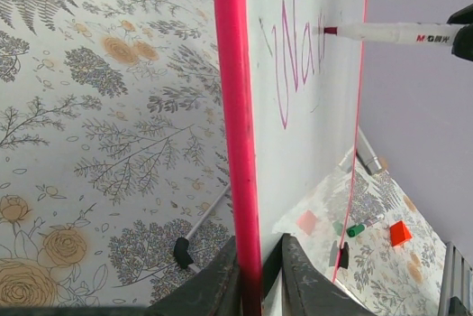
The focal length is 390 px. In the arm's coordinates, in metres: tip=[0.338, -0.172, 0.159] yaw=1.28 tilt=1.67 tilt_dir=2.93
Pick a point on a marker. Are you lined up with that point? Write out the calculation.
Marker: pixel (412, 33)
Where the gripper would land if lowered vertically: (261, 245)
Offset right in the picture ~ 0.024 m
Offset up in the picture ~ 0.088 m
Picture right, in the arm's axes = (cos(yaw), sin(yaw)) = (cos(1.28), sin(1.28)) = (0.287, 0.958)
Picture up, in the arm's axes = (-sin(yaw), cos(yaw)) = (-0.958, 0.287)
Move = offset right * picture right + offset up * picture up = 0.024 * (0.287, 0.958) + 0.088 * (-0.958, 0.287) = (-0.077, 0.048) m
Goal = tip + move = (0.338, -0.172) + (-0.077, 0.048) = (0.261, -0.124) m
Distance to move = sqrt((-0.077)**2 + 0.048**2) = 0.091 m
Lined up (within 0.02 m)? 0.091 >= 0.02, so no
